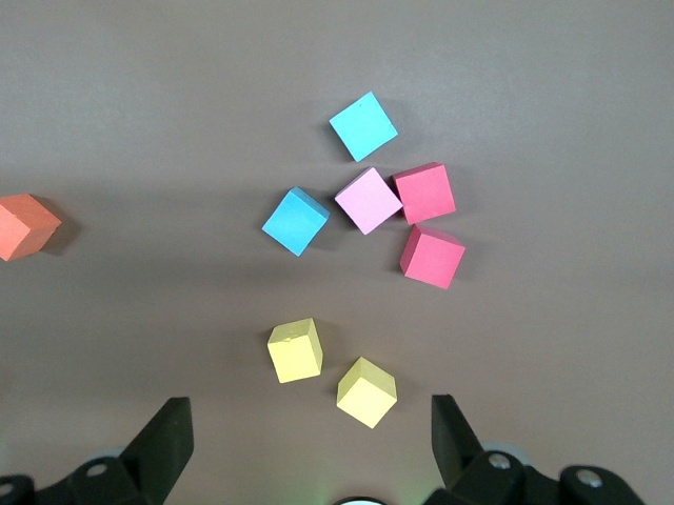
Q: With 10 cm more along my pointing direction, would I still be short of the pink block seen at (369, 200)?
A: Yes.
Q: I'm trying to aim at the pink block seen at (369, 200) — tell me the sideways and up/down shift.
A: Right 5 cm; up 9 cm.
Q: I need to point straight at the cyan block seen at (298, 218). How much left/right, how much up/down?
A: Left 4 cm; up 6 cm.
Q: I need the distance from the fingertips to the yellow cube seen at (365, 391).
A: About 43 cm.
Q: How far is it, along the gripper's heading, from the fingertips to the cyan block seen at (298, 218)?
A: About 35 cm.
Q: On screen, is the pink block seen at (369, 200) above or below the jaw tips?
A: Above.
